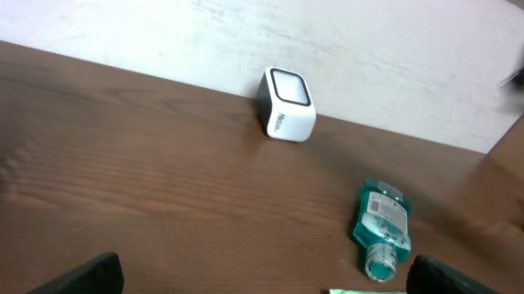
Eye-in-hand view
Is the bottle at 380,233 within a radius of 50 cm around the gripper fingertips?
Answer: Yes.
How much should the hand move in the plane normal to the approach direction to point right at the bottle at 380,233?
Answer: 13.9 cm right / 15.4 cm down.
